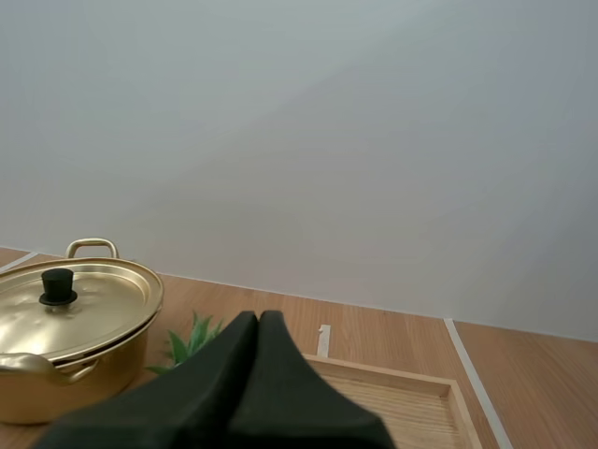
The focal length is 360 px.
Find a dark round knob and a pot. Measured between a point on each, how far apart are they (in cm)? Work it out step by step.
Dark round knob: pixel (57, 280), depth ≈ 30.0 cm
Pot: pixel (78, 317), depth ≈ 29.4 cm
Offset across the image ≈ 3.6 cm
Depth offset = 30.0 − 29.4 = 0.6 cm
Straight-line distance = √(offset across the image² + depth offset²) = √(3.6² + 0.6²) = 3.6 cm
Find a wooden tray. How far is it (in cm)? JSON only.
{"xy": [422, 409], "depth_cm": 32.6}
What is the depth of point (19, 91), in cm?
46.5
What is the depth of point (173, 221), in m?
0.499
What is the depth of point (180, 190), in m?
0.482
